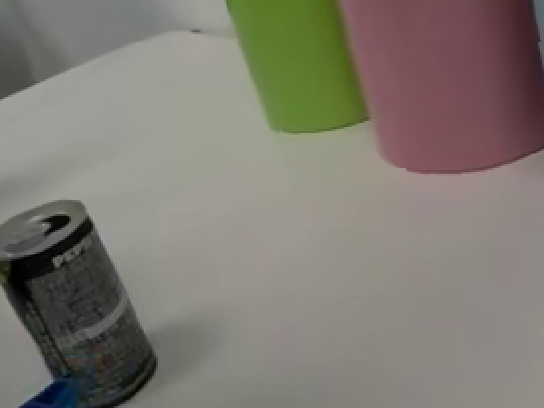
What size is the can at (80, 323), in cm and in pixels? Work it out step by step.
Real size ≈ 11.0 cm
Endpoints: (26, 213), (120, 403)
Size in pixels = √((120 − 26)² + (403 − 213)²) = 212 px
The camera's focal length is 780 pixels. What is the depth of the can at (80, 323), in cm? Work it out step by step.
Depth = focal length × real size ÷ size in pixels = 780 × 11.0 ÷ 212 = 40.5 cm
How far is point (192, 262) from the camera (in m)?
0.528
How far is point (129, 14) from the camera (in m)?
1.236
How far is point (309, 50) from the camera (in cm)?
64.2
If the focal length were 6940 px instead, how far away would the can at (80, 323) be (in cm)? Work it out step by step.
Depth = focal length × real size ÷ size in pixels = 6940 × 11.0 ÷ 212 = 360.1 cm
